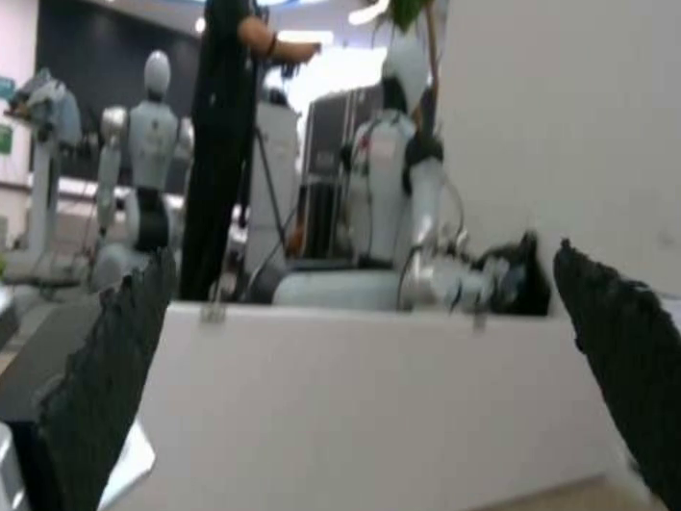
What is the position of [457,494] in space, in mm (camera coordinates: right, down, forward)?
(283, 433, 1125)

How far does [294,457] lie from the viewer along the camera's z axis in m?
0.863

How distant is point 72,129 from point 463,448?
2.592m

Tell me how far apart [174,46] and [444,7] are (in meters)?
4.394

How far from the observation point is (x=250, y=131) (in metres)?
2.270

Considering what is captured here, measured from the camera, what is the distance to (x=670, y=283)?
5.019 feet

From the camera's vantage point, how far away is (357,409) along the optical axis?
3.055ft

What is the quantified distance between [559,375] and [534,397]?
11.2 cm

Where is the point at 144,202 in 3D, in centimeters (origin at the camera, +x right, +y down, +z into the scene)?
(-111.8, -22.7, 266.2)

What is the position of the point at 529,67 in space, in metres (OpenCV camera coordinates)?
(0.809, -0.601, 2.029)

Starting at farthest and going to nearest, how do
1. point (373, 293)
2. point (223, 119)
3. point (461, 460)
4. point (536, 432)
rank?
1. point (223, 119)
2. point (373, 293)
3. point (536, 432)
4. point (461, 460)

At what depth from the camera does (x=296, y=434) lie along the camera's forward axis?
860mm

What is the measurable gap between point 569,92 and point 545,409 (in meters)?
1.034

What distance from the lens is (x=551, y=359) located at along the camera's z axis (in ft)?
4.230

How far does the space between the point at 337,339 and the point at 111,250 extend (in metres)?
2.095

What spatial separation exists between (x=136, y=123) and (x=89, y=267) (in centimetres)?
73.0

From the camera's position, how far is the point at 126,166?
2816mm

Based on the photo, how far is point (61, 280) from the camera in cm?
266.9

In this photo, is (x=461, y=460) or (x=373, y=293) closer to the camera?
(x=461, y=460)

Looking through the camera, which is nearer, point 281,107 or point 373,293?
point 373,293

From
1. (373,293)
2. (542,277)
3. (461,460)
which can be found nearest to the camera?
(461,460)

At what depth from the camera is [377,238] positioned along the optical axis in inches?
60.56

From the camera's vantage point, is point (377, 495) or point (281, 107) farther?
point (281, 107)
